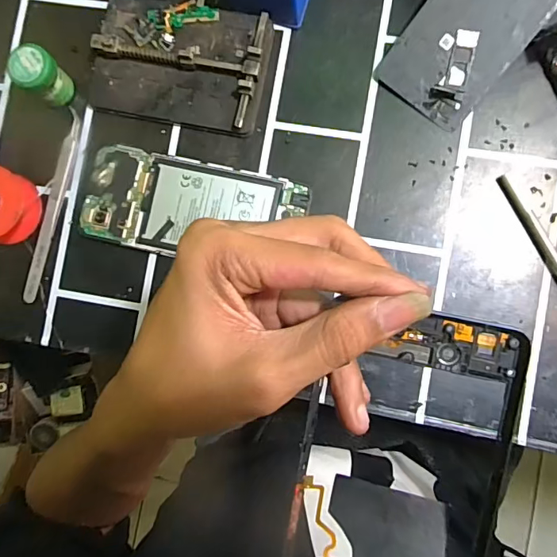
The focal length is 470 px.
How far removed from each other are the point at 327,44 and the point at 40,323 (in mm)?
302

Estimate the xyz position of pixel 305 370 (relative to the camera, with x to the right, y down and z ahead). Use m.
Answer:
(0.009, 0.032, 0.164)

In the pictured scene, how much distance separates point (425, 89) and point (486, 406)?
0.229m

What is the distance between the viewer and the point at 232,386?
0.162 m

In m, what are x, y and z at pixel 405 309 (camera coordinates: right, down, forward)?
(0.046, 0.011, 0.170)

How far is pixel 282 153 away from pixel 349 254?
0.185m

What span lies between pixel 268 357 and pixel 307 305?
0.114 ft

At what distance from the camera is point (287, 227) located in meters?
0.188

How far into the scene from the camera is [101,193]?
348mm

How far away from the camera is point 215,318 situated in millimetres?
166

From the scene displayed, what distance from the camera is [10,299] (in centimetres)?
35.3

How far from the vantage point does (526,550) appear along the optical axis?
3.445ft

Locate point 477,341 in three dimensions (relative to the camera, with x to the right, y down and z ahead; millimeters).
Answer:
(75, 24, 177)

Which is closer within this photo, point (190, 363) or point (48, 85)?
point (190, 363)

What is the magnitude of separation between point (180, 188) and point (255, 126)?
7.3 cm

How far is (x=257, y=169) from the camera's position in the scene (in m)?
0.346

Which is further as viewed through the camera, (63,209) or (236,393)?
(63,209)

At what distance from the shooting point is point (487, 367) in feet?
0.578

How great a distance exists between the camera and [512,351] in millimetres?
174

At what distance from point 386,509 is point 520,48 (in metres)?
0.312

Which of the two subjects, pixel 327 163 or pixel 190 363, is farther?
pixel 327 163
